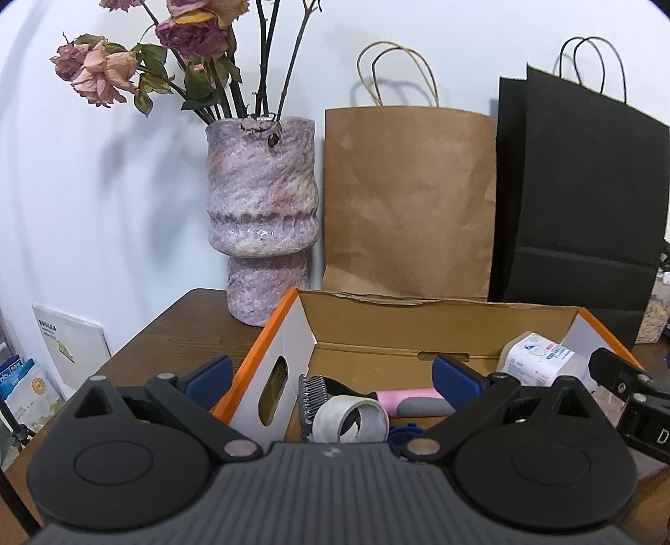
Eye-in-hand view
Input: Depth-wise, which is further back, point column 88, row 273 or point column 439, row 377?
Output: point column 88, row 273
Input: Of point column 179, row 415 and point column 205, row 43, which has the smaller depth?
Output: point column 179, row 415
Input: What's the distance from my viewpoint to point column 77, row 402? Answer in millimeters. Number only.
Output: 64
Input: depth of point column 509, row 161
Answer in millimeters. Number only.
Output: 292
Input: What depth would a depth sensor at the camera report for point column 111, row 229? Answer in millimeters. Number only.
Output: 496
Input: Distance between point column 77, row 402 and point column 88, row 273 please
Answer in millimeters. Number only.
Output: 687
